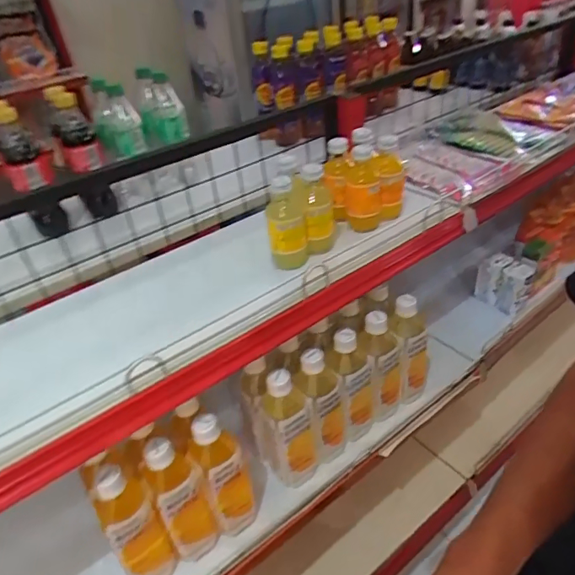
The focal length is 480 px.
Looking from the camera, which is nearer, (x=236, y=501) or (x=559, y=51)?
(x=236, y=501)

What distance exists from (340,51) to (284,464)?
2.709 ft

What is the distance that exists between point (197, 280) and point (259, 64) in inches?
19.80

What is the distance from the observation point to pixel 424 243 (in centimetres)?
71.5

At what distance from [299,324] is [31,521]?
0.454 meters

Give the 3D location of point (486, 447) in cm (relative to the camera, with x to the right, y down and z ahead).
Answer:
(48.6, 39.1, 116.7)

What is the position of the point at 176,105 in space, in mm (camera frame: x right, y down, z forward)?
(-190, -312, 817)

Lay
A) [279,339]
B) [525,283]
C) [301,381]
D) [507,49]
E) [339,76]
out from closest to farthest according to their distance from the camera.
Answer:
[279,339]
[301,381]
[525,283]
[339,76]
[507,49]

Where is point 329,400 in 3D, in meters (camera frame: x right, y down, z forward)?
(0.060, 0.162, 0.680)

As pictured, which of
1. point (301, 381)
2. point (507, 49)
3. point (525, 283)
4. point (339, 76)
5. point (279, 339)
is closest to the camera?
point (279, 339)

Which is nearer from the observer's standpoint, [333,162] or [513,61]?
[333,162]

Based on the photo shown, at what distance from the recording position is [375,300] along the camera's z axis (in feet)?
2.489

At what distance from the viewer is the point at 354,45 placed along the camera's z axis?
1026mm

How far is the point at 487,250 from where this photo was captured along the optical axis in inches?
47.03

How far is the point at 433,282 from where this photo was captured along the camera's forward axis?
1087 mm

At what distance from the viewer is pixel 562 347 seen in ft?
4.344

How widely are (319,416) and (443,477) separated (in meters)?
0.607

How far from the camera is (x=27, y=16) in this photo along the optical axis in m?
1.879

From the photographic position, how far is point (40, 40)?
1894 mm

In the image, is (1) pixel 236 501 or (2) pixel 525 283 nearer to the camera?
(1) pixel 236 501

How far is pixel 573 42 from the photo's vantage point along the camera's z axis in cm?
122.7

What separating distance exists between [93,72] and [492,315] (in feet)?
6.329

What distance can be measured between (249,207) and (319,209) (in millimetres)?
246
